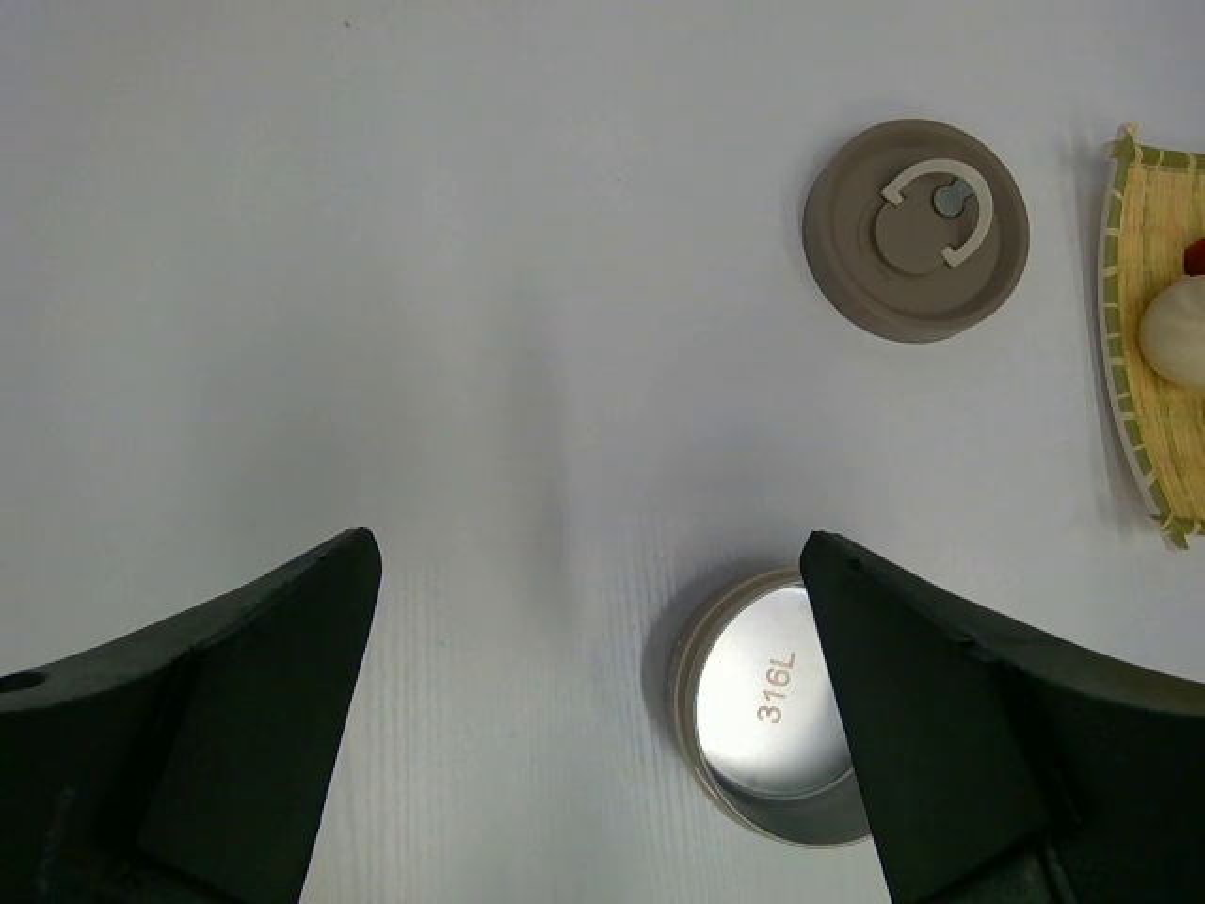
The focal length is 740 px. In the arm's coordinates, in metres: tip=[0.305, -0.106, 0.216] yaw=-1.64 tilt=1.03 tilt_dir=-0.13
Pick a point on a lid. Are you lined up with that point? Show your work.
Lid: pixel (914, 215)
Where the gripper would land if lowered vertically: (556, 565)
Error right in the image ≈ 0.178 m
Error up in the image ≈ 0.178 m
Image right, in the arm's axes = (cos(yaw), sin(yaw)) = (cos(-1.64), sin(-1.64)) = (-0.069, -0.998)
Image up, in the arm's axes = (-sin(yaw), cos(yaw)) = (0.998, -0.069)
Move = error right × image right + error up × image up = 0.178 × (-0.069, -0.998) + 0.178 × (0.998, -0.069) = (0.165, -0.190) m
New position = tip + move = (0.305, -0.106) + (0.165, -0.190) = (0.470, -0.296) m
Distance to move = √(0.165² + (-0.190)²) = 0.252 m
Lined up (within 0.02 m)? 0.252 ≥ 0.02, so no
